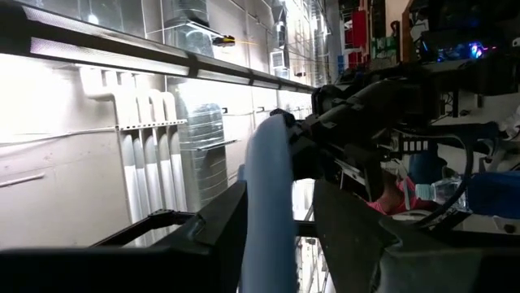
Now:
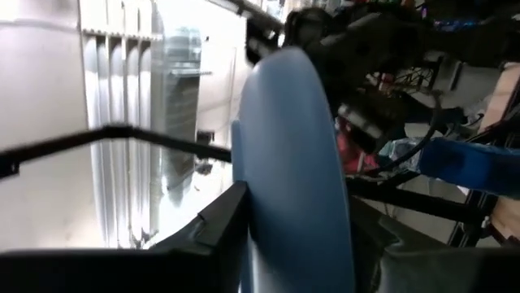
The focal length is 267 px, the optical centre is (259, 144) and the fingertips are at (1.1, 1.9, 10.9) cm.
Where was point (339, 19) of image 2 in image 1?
[350, 89]
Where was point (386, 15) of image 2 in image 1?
[391, 80]
